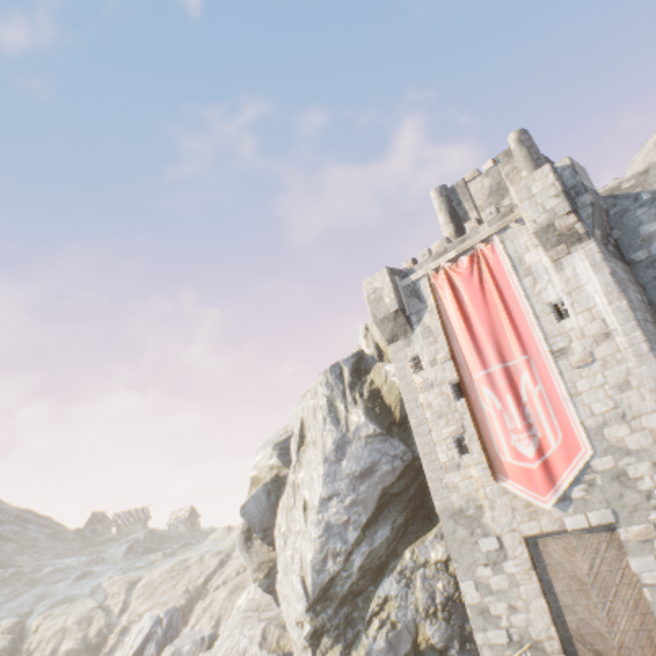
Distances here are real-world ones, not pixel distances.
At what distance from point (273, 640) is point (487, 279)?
868 inches

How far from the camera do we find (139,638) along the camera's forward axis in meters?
38.7

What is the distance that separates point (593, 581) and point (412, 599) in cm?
761

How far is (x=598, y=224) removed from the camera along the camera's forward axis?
16.5m

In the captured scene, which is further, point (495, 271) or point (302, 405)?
point (302, 405)

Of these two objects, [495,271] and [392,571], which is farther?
[392,571]

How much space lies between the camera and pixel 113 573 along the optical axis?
75.2 metres

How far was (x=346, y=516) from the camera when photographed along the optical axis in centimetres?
2316

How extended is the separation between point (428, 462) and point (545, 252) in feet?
29.1

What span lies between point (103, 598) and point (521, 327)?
63.8m

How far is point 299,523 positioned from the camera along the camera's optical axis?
2572 cm

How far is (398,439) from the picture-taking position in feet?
75.6

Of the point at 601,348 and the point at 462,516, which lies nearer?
the point at 601,348

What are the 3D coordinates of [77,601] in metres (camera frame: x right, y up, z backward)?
(-27.77, -29.98, -62.68)

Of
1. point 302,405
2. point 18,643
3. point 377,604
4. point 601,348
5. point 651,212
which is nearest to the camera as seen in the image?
point 601,348

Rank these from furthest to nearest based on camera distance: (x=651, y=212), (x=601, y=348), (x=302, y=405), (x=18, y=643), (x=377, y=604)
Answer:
1. (x=18, y=643)
2. (x=302, y=405)
3. (x=377, y=604)
4. (x=651, y=212)
5. (x=601, y=348)

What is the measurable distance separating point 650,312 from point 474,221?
6.61 m

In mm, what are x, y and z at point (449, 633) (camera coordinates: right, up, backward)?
(4561, -11199, -20673)

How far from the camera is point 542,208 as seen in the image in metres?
16.9

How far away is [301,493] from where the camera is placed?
26.2m

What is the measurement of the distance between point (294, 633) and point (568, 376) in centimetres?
1698

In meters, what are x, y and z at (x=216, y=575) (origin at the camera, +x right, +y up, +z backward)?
(-11.70, -25.76, -58.90)

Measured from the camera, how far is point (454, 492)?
1943cm
